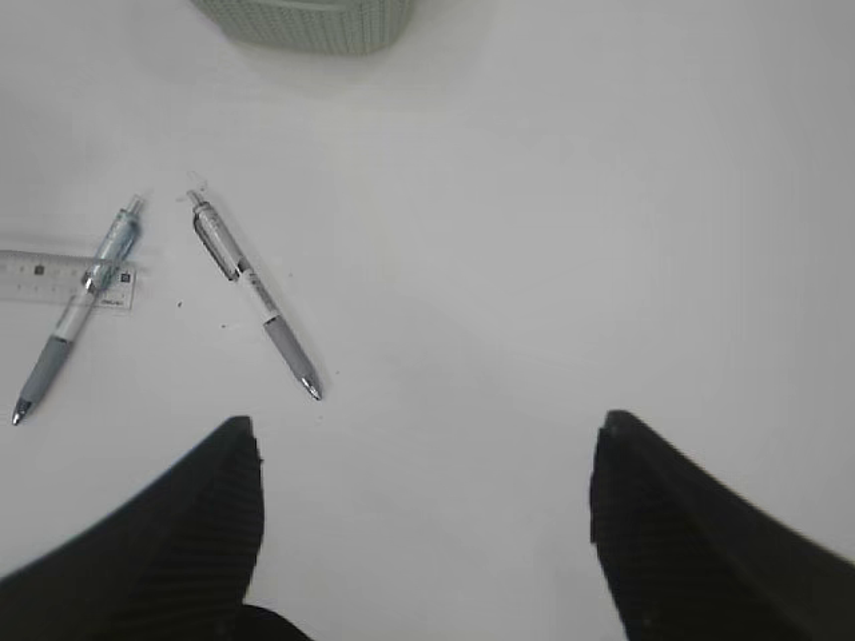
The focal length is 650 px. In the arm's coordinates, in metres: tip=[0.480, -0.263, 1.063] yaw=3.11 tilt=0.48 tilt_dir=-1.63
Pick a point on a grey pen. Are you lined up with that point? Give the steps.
Grey pen: pixel (255, 295)
Spot straight below the gripper: (406, 361)
Offset right in the picture: about -0.090 m
Offset up in the picture: about 0.040 m
Picture right, in the arm's axes = (cos(yaw), sin(yaw)) = (cos(3.11), sin(3.11)) = (-1.000, 0.032)
Picture up, in the arm's axes = (-sin(yaw), cos(yaw)) = (-0.032, -1.000)
Move = offset right * picture right + offset up * picture up = -0.090 * (-1.000, 0.032) + 0.040 * (-0.032, -1.000) = (0.089, -0.043) m
Target = tip + move = (0.480, -0.263) + (0.089, -0.043) = (0.569, -0.306) m
Length of the move = sqrt(0.089^2 + (-0.043)^2) = 0.099 m
Lined up (within 0.02 m)? 0.099 >= 0.02, so no
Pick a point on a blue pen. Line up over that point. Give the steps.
Blue pen: pixel (74, 314)
Spot straight below the gripper: (406, 361)
Offset right in the picture: about -0.196 m
Offset up in the picture: about 0.029 m
Picture right, in the arm's axes = (cos(yaw), sin(yaw)) = (cos(3.11), sin(3.11)) = (-1.000, 0.032)
Picture up, in the arm's axes = (-sin(yaw), cos(yaw)) = (-0.032, -1.000)
Move = offset right * picture right + offset up * picture up = -0.196 * (-1.000, 0.032) + 0.029 * (-0.032, -1.000) = (0.195, -0.035) m
Target = tip + move = (0.480, -0.263) + (0.195, -0.035) = (0.675, -0.298) m
Length of the move = sqrt(0.195^2 + (-0.035)^2) = 0.198 m
Already lined up (within 0.02 m)? 0.198 >= 0.02, so no
